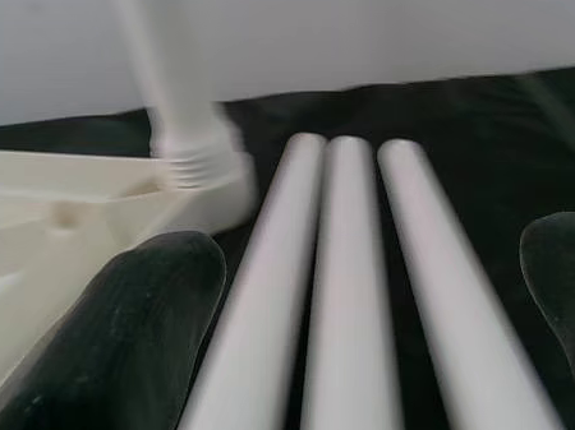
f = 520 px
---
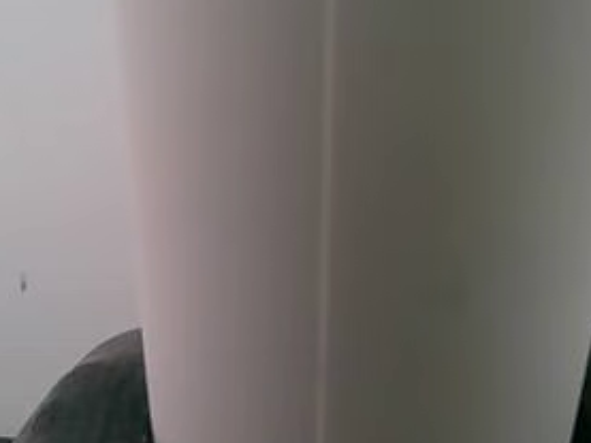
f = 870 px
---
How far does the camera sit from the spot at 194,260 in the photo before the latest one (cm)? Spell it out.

nine centimetres

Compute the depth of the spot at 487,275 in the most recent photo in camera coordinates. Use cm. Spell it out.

six centimetres

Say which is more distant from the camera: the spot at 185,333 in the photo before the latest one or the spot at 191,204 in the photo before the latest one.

the spot at 191,204 in the photo before the latest one

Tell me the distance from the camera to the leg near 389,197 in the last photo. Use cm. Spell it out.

five centimetres

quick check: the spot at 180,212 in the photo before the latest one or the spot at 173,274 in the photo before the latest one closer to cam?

the spot at 173,274 in the photo before the latest one

